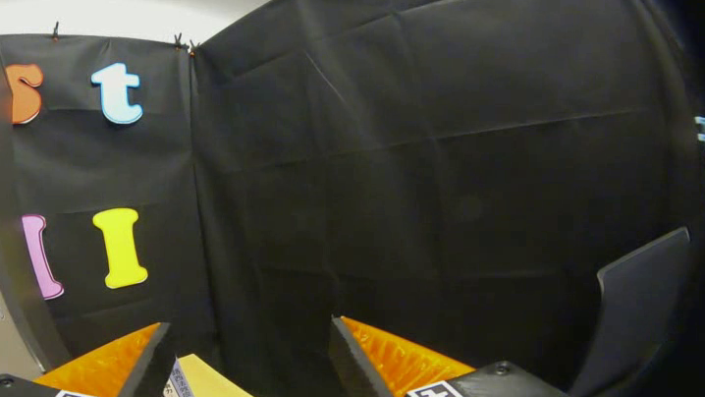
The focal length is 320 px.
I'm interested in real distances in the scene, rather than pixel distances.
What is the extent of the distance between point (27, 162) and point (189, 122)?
22.94 inches

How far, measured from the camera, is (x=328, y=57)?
0.692m

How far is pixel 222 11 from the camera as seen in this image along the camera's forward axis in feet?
4.427

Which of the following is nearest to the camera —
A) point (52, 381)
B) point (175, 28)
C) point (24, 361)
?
point (52, 381)

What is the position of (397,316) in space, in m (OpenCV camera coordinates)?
(0.116, 0.293, 0.659)

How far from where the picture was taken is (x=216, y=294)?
94.5 cm

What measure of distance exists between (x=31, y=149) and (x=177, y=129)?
0.501m

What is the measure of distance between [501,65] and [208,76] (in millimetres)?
900

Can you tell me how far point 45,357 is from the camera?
0.683ft

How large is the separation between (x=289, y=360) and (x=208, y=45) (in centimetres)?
122.2

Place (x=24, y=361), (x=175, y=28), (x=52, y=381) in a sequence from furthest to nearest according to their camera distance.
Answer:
1. (x=175, y=28)
2. (x=24, y=361)
3. (x=52, y=381)

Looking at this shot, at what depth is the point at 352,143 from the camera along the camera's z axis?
688mm

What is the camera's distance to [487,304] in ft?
1.858

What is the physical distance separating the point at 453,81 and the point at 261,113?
51.7 centimetres

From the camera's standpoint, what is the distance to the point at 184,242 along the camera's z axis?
0.893 m

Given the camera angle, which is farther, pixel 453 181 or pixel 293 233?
pixel 293 233

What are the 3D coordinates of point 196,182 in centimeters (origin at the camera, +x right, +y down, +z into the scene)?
(-51.9, -6.0, 96.0)

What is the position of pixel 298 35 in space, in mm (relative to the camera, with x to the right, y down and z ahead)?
(-113, -485, 724)

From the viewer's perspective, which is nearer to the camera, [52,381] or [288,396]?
[52,381]

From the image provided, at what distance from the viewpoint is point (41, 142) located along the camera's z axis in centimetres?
51.6

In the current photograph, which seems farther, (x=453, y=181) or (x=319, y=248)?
(x=319, y=248)

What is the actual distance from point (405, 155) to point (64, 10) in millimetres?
1339

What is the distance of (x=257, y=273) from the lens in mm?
860
